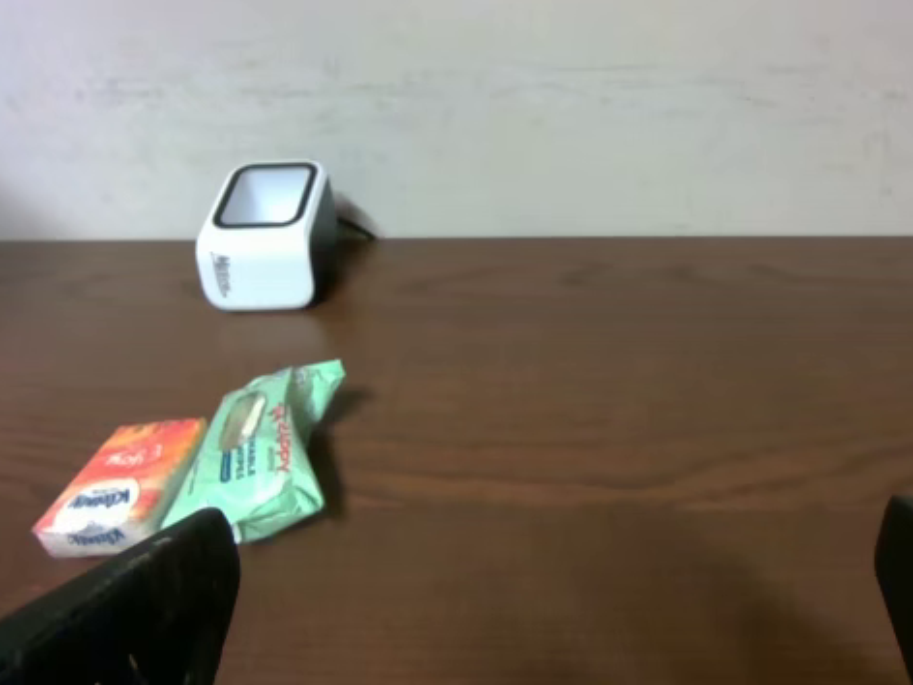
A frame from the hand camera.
- If the robot finishes with the teal packet located at (252,475) and moves on to the orange pack located at (107,511), is its sideways motion in the image to the right or left?
= left
- To separate the teal packet located at (252,475) from the orange pack located at (107,511) by inserting the gripper between them, on which side of the orange pack located at (107,511) does it enter in the image, right or left?
= right
